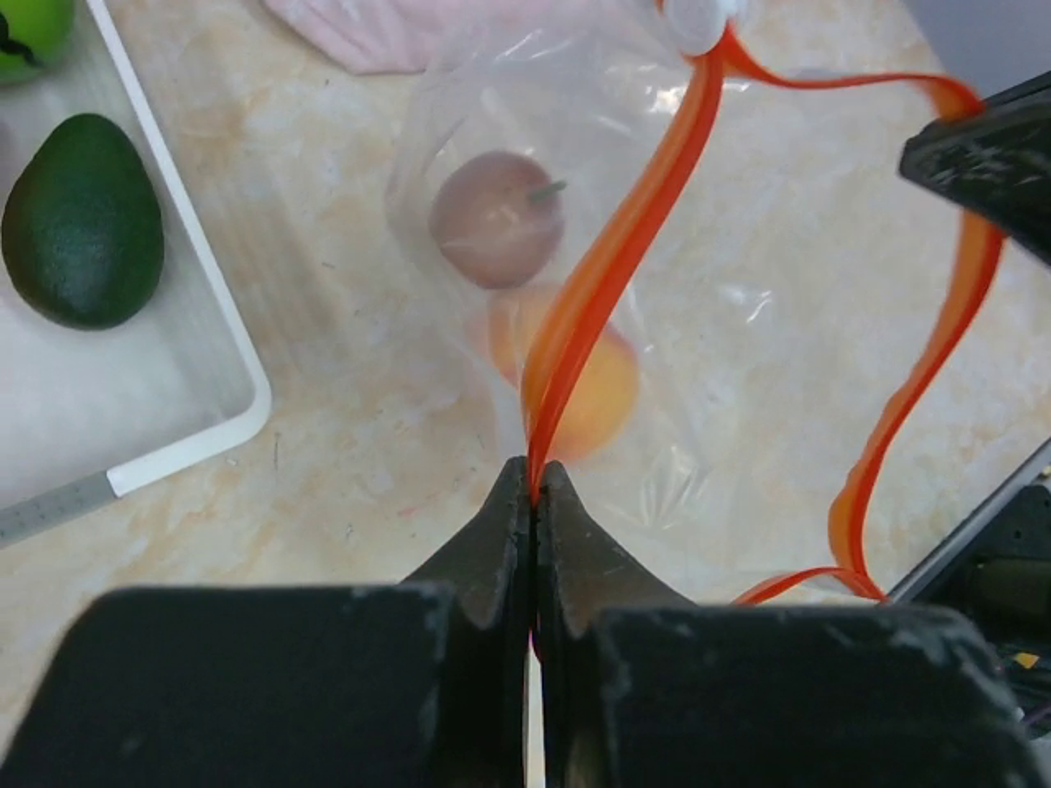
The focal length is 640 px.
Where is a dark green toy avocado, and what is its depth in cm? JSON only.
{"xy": [69, 219], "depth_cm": 26.6}
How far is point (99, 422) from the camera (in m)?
0.30
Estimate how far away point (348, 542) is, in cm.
33.5
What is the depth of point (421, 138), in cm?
38.1
